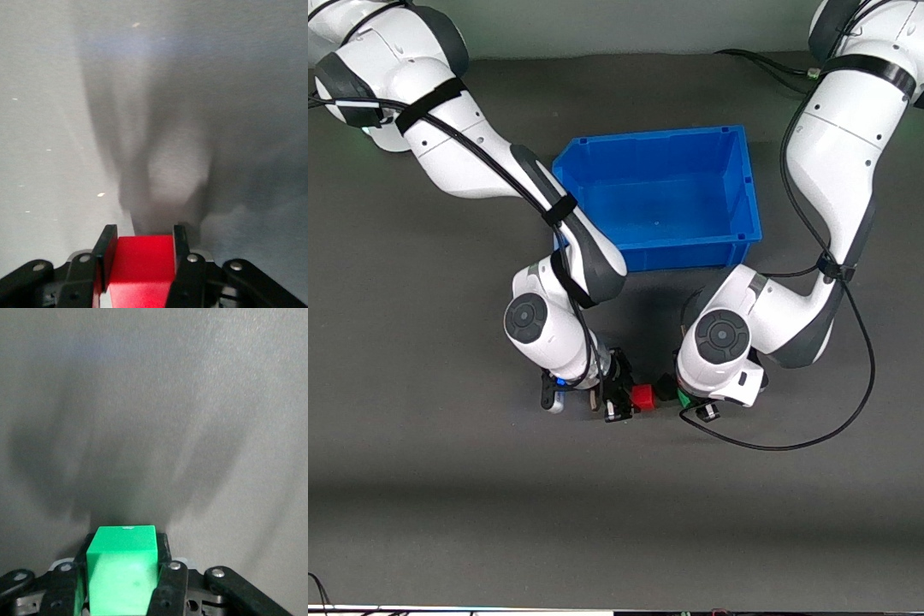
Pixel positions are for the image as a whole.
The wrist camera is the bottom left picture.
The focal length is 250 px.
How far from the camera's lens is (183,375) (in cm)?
14.9

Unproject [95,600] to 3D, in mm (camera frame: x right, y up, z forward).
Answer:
(-30, -71, 125)

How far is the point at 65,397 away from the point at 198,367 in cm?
8.1

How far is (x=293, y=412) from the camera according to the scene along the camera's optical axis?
0.155 meters

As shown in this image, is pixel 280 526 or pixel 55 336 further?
pixel 280 526

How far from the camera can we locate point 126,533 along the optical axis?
0.488 ft

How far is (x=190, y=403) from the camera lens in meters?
0.152

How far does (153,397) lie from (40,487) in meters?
0.092

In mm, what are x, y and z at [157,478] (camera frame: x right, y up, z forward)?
(2, -10, 159)

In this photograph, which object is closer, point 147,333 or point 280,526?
point 147,333

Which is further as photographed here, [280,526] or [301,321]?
[280,526]

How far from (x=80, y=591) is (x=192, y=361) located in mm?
138

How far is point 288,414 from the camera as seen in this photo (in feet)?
0.509

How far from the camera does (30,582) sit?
0.106 metres

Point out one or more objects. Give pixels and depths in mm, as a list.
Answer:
- green cube (122, 565): 126 mm

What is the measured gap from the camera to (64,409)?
5.89 inches

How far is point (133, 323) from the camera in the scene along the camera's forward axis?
0.469 ft

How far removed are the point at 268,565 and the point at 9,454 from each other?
18.7cm
